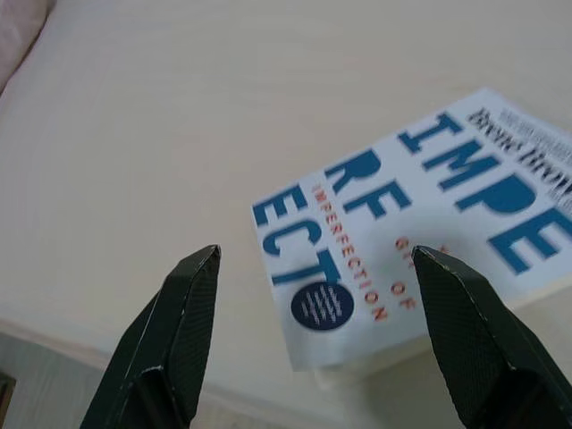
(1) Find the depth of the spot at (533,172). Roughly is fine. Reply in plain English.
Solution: It's about 22 cm away.
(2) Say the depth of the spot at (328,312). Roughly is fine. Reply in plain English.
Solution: 21 cm from the camera.
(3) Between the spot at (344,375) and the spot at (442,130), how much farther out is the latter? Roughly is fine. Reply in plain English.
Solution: Approximately 4 cm.
